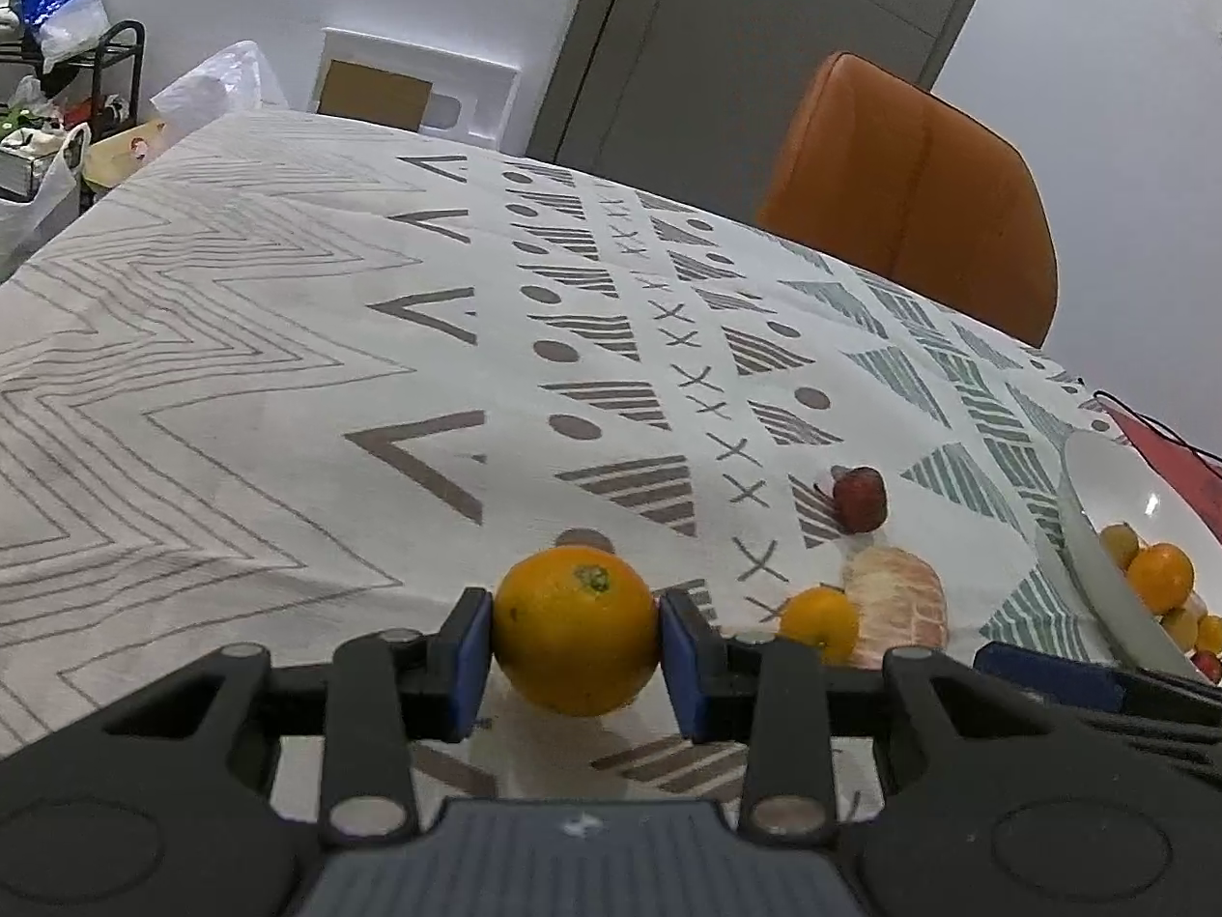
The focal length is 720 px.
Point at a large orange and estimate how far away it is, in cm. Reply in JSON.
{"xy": [574, 625], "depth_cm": 13.6}
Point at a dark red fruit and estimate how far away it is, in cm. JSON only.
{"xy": [858, 490], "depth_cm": 25.7}
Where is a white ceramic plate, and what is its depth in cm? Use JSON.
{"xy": [1110, 485], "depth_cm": 34.8}
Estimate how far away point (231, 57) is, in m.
1.229
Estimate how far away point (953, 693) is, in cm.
8.4
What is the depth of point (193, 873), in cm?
4.7
